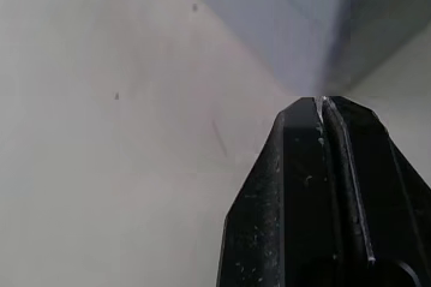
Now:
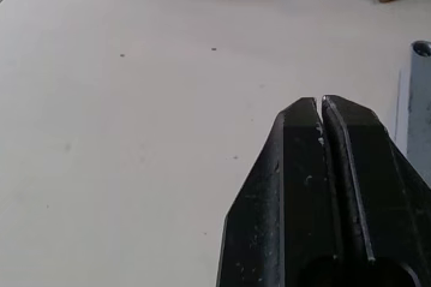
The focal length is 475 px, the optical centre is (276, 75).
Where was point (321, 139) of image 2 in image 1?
on the gripper
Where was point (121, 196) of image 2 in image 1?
out of view
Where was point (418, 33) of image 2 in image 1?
out of view
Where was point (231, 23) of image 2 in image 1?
out of view
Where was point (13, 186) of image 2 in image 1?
out of view
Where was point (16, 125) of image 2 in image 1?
out of view
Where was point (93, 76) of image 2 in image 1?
out of view
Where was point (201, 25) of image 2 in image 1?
out of view
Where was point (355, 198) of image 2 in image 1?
on the gripper
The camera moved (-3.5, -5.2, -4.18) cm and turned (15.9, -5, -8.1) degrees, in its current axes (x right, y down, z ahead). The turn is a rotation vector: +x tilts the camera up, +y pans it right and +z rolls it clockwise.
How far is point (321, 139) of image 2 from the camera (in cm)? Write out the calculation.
Match in image 1: it moves with the camera, so can't triangulate
Estimated depth: about 7.5 cm
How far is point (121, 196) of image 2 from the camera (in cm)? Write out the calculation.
Match in image 1: out of view, so can't triangulate
Estimated depth: about 19.4 cm
